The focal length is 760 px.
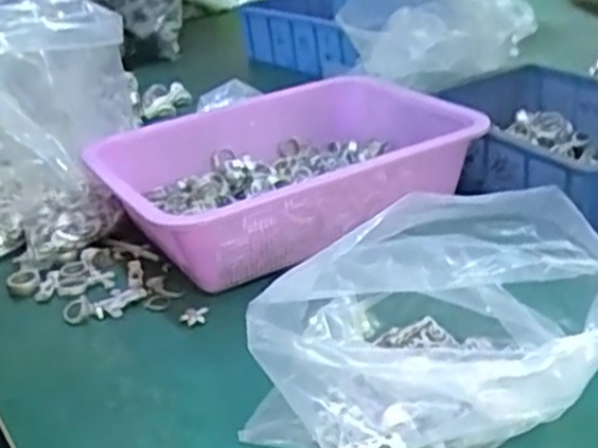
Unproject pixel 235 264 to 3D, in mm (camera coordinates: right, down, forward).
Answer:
(-48, 31, 578)

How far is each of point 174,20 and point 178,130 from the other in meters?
0.655

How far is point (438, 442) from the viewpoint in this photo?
377 mm

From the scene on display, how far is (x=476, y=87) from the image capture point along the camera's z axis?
0.794 metres

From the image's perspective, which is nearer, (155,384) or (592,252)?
(592,252)

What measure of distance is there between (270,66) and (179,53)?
0.216m

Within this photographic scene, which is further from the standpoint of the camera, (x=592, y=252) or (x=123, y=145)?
(x=123, y=145)

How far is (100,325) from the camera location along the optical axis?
1.831ft

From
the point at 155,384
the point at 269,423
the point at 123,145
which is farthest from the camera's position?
the point at 123,145

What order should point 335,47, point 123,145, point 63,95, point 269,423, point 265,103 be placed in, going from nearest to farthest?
point 269,423
point 123,145
point 265,103
point 63,95
point 335,47

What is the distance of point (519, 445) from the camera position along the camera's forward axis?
15.98 inches

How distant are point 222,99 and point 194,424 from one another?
418mm

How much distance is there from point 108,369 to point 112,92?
0.501 metres

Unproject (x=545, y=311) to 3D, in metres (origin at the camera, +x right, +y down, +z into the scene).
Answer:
(0.138, 0.049, 0.424)

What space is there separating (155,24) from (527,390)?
40.88 inches

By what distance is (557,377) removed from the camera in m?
0.345

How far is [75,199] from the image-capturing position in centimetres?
67.3

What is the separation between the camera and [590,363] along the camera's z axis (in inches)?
13.28

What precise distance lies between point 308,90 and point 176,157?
14.7cm

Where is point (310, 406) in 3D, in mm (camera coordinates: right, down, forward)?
(6, 99, 408)

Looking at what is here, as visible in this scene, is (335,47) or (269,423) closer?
(269,423)

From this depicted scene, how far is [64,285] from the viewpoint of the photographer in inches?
23.89

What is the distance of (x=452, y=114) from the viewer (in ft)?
2.144
